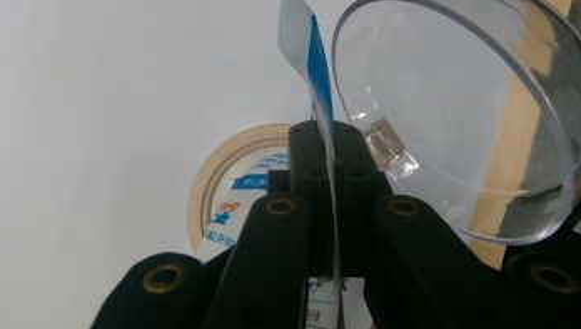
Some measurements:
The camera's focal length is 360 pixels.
Query: Depth comparison between the surface at [231, 40] and the surface at [521, 27]: which is farther? Answer in a sentence.
Result: Between the surface at [521, 27] and the surface at [231, 40], the one that lies farther from the camera is the surface at [231, 40].
Query: Estimate depth: the surface at [431, 246]. In millimetres, please. Answer in a sentence.
Result: Relative to the camera, the surface at [431, 246] sits at a depth of 66 mm.
Query: Which sits closer to the camera, the surface at [535, 9] or the surface at [19, 256], in this frame? Answer in a sentence.
Result: Of the surface at [535, 9] and the surface at [19, 256], the shallower in depth is the surface at [535, 9].
Query: What distance is the surface at [50, 263] from the camera at in millimetres? Answer in a sentence.
Result: The image puts the surface at [50, 263] at a depth of 247 mm.
